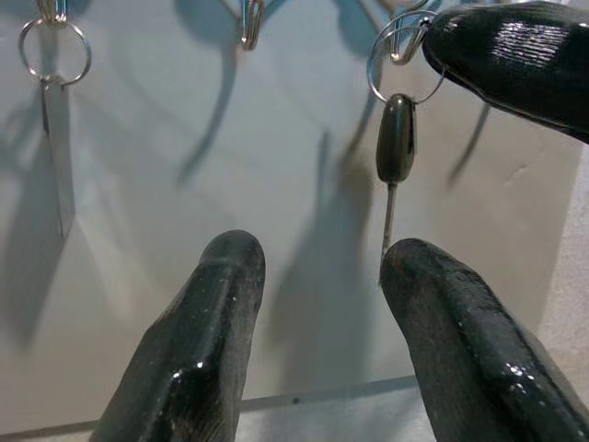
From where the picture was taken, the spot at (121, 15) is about 12.1 cm away.
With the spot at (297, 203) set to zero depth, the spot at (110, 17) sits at -3.5 cm.
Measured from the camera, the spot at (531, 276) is 20.4 cm away.
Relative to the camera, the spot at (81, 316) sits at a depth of 14.5 cm.
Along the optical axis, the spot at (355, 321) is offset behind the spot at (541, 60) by 8.4 cm.
